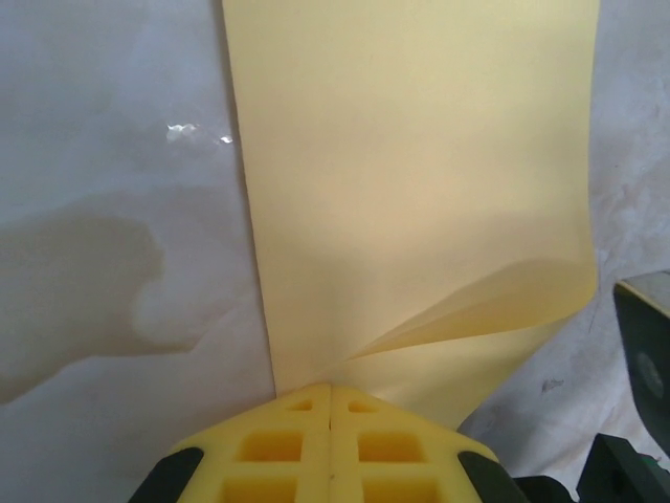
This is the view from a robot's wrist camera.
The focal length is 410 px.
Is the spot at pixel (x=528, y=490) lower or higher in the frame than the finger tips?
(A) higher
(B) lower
(B) lower
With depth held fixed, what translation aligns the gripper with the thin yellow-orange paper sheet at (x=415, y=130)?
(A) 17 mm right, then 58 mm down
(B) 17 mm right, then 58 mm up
(B) 17 mm right, then 58 mm up
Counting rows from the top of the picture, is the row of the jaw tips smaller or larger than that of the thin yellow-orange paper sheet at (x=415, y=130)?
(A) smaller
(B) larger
(B) larger
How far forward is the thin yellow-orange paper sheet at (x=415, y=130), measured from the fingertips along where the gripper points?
17 mm
